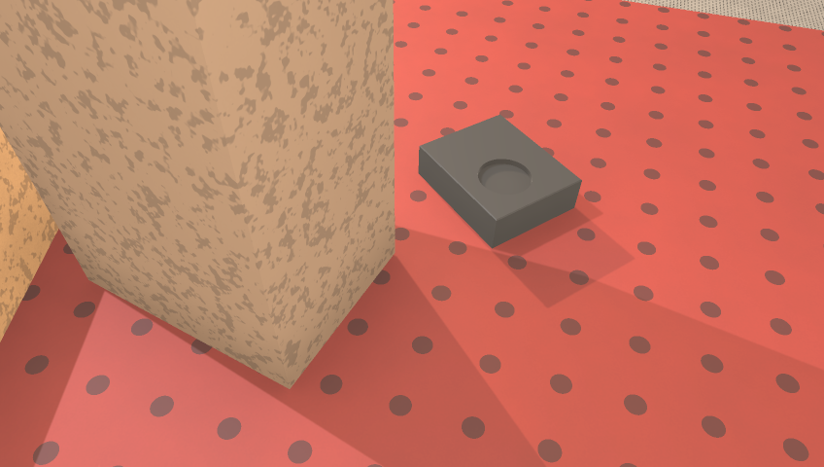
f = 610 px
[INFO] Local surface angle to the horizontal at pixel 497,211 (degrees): 1
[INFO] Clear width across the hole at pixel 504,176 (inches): 1.0
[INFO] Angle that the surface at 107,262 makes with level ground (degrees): 90
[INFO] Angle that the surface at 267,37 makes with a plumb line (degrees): 0
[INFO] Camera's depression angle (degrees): 46
